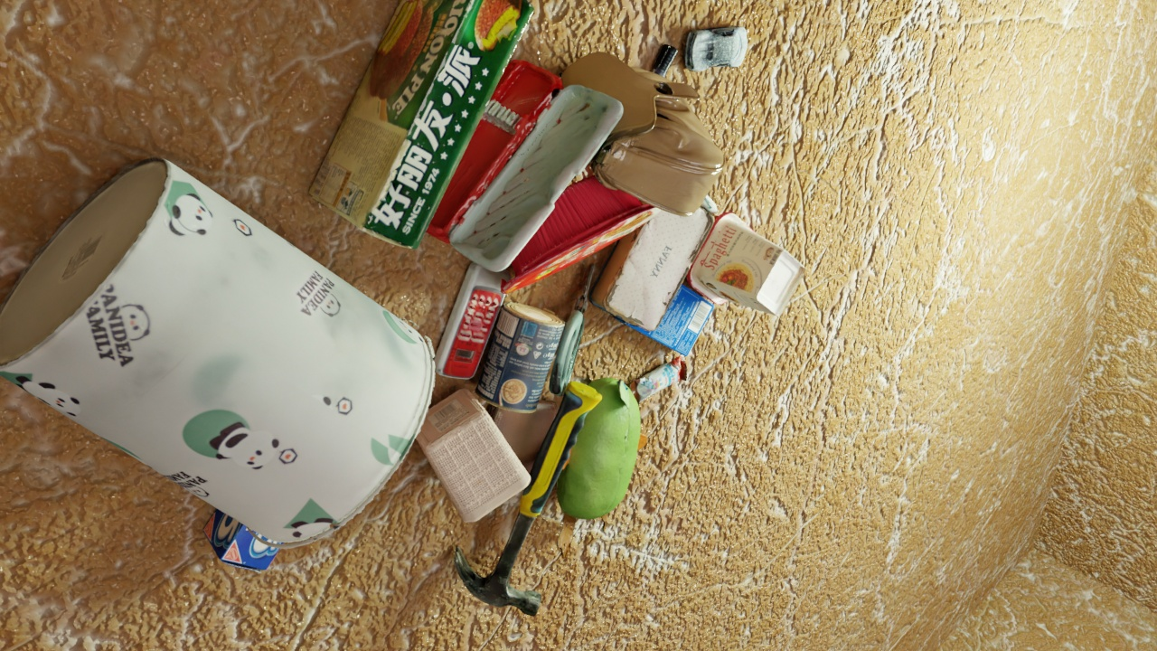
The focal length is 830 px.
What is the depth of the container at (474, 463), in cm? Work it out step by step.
Edges: (434, 405), (501, 505)
Physical size parallel to the image plane ~ 13.6 cm
Size in the image = sqrt((501 - 434)**2 + (505 - 405)**2) = 120 px
Distance = focal length * physical size / size in the image = 830 * 13.6 / 120 = 94.1 cm
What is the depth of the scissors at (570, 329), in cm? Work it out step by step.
Edges: (591, 265), (556, 395)
Physical size parallel to the image plane ~ 16.1 cm
Size in the image = sqrt((591 - 556)**2 + (395 - 265)**2) = 135 px
Distance = focal length * physical size / size in the image = 830 * 16.1 / 135 = 99.0 cm
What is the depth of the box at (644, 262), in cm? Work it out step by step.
Edges: (698, 208), (636, 325)
Physical size parallel to the image plane ~ 16.5 cm
Size in the image = sqrt((698 - 636)**2 + (325 - 208)**2) = 132 px
Distance = focal length * physical size / size in the image = 830 * 16.5 / 132 = 103.8 cm
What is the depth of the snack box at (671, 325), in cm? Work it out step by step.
Edges: (628, 322), (686, 355)
Physical size parallel to the image plane ~ 9.1 cm
Size in the image = sqrt((686 - 628)**2 + (355 - 322)**2) = 67 px
Distance = focal length * physical size / size in the image = 830 * 9.1 / 67 = 112.7 cm
